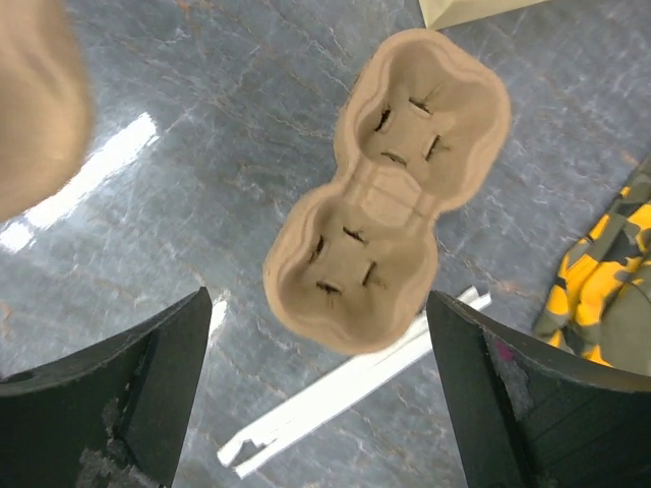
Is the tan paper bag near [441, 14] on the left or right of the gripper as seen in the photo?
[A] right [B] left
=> A
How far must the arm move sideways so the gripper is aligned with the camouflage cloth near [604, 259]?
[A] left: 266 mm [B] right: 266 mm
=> B
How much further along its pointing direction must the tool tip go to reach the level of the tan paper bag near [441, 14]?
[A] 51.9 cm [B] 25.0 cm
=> B
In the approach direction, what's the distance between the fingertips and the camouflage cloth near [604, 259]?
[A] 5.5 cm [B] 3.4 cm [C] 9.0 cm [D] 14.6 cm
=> D
